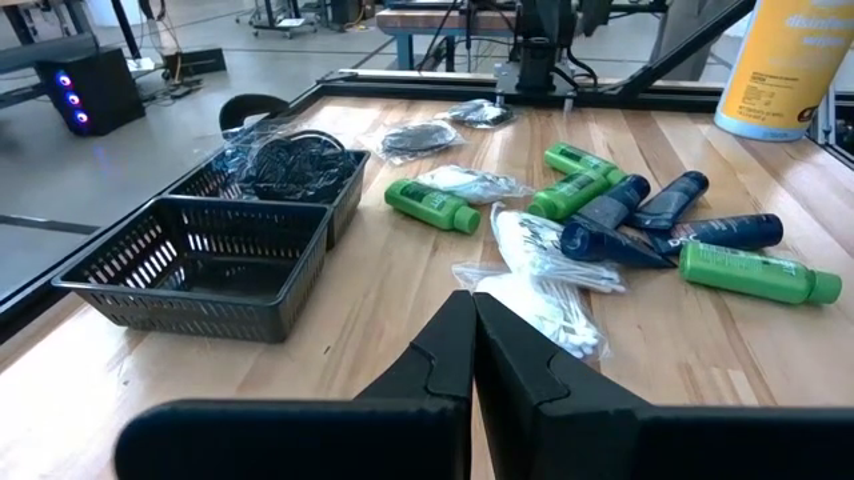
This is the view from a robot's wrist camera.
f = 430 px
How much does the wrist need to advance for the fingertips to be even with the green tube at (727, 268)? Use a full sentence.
Along the gripper's pointing direction, the green tube at (727, 268) lies ahead of the fingertips by 208 mm.
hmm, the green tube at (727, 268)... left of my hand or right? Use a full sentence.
To grasp the green tube at (727, 268), the jaws have to slide right.
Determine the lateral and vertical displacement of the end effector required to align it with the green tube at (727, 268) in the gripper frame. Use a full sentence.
To line the gripper up with the green tube at (727, 268) in its own frame, it should move 219 mm to the right and 76 mm down.
